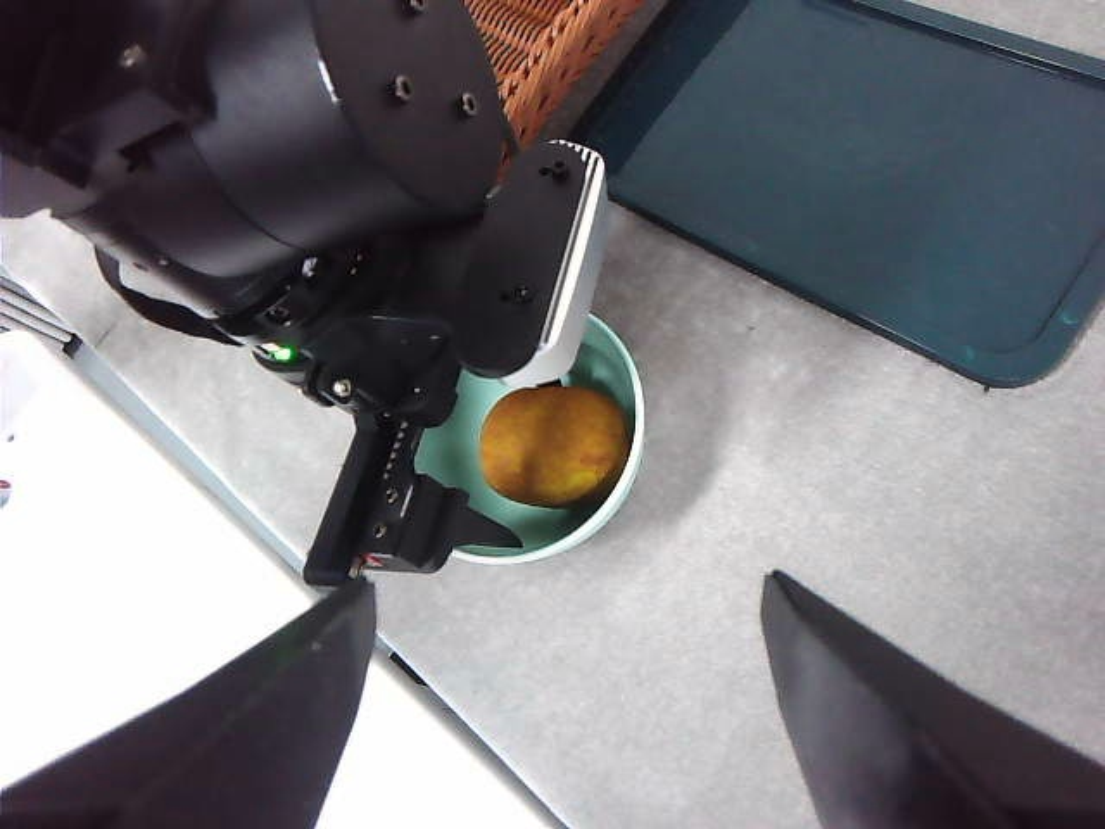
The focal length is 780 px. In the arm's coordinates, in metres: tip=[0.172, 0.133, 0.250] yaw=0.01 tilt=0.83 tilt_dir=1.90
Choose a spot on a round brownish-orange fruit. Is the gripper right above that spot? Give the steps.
Round brownish-orange fruit: pixel (555, 444)
Spot straight below the gripper: (744, 693)
Gap right in the picture ~ -0.065 m
Gap up in the picture ~ 0.098 m
Picture right, in the arm's axes = (cos(yaw), sin(yaw)) = (cos(0.01), sin(0.01)) = (1.000, 0.010)
Picture up, in the arm's axes = (-sin(yaw), cos(yaw)) = (-0.010, 1.000)
Move = gap right * picture right + gap up * picture up = -0.065 * (1.000, 0.010) + 0.098 * (-0.010, 1.000) = (-0.066, 0.097) m
New position = tip + move = (0.172, 0.133) + (-0.066, 0.097) = (0.106, 0.230) m
Distance to move = sqrt((-0.066)**2 + 0.097**2) = 0.117 m
Lined up (within 0.02 m)? 0.117 >= 0.02, so no
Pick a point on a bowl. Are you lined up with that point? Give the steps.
Bowl: pixel (605, 367)
Spot straight below the gripper: (744, 693)
Gap right in the picture ~ -0.046 m
Gap up in the picture ~ 0.138 m
Picture right, in the arm's axes = (cos(yaw), sin(yaw)) = (cos(0.01), sin(0.01)) = (1.000, 0.010)
Picture up, in the arm's axes = (-sin(yaw), cos(yaw)) = (-0.010, 1.000)
Move = gap right * picture right + gap up * picture up = -0.046 * (1.000, 0.010) + 0.138 * (-0.010, 1.000) = (-0.047, 0.138) m
New position = tip + move = (0.172, 0.133) + (-0.047, 0.138) = (0.125, 0.271) m
Distance to move = sqrt((-0.047)**2 + 0.138**2) = 0.146 m
Lined up (within 0.02 m)? 0.146 >= 0.02, so no
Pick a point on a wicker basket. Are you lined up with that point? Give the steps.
Wicker basket: pixel (543, 44)
Spot straight below the gripper: (744, 693)
Gap right in the picture ~ -0.064 m
Gap up in the picture ~ 0.300 m
Picture right, in the arm's axes = (cos(yaw), sin(yaw)) = (cos(0.01), sin(0.01)) = (1.000, 0.010)
Picture up, in the arm's axes = (-sin(yaw), cos(yaw)) = (-0.010, 1.000)
Move = gap right * picture right + gap up * picture up = -0.064 * (1.000, 0.010) + 0.300 * (-0.010, 1.000) = (-0.067, 0.299) m
New position = tip + move = (0.172, 0.133) + (-0.067, 0.299) = (0.105, 0.432) m
Distance to move = sqrt((-0.067)**2 + 0.299**2) = 0.306 m
Lined up (within 0.02 m)? 0.306 >= 0.02, so no
